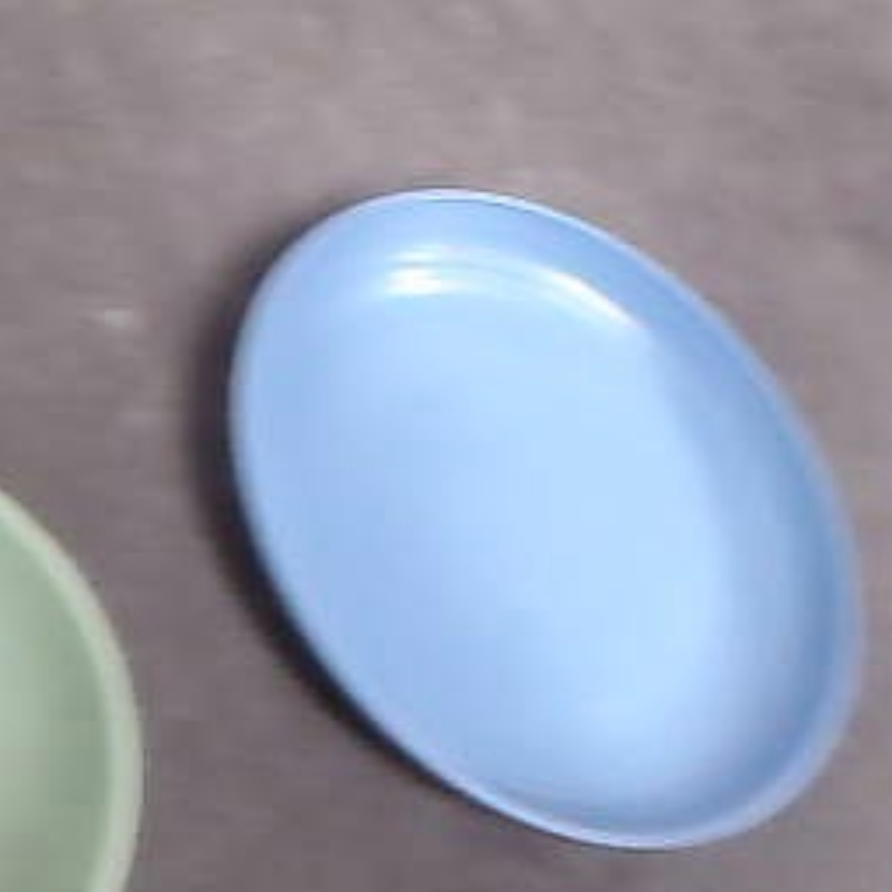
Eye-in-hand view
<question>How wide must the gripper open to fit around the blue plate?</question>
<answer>0.203 m.</answer>
